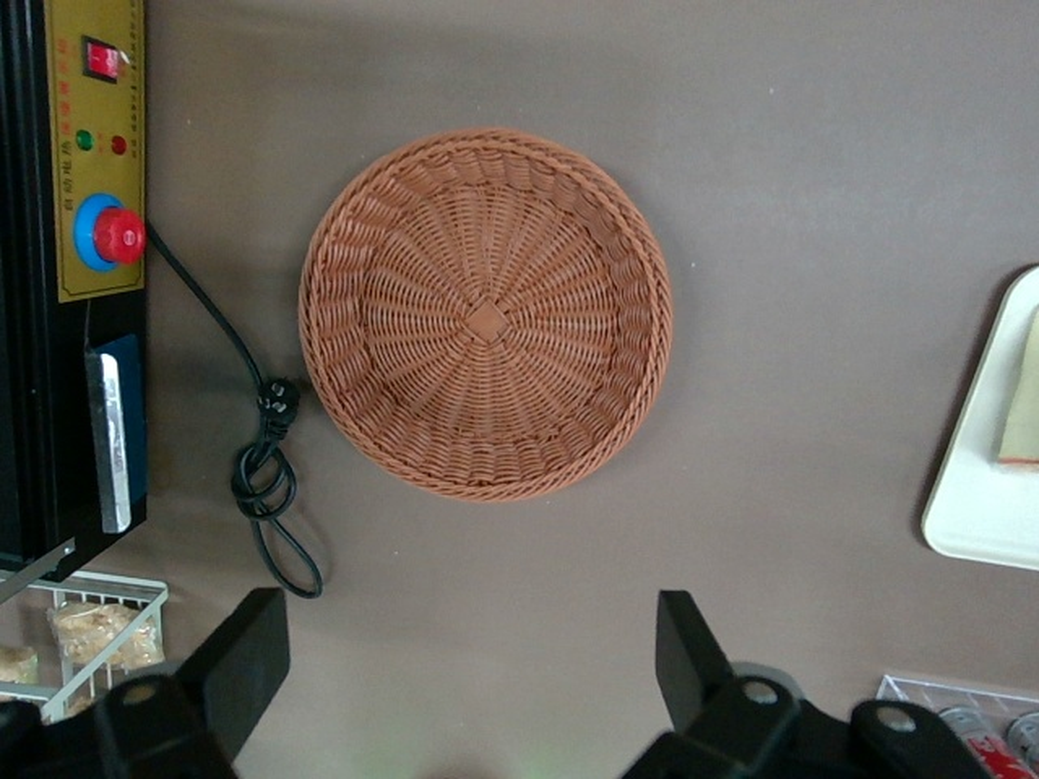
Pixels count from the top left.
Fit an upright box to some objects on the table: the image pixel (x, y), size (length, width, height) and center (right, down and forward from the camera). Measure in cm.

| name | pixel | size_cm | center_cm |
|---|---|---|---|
| round wicker basket | [486, 314] | [28.3, 28.2, 6.0] | [-2.7, -5.5, 51.8] |

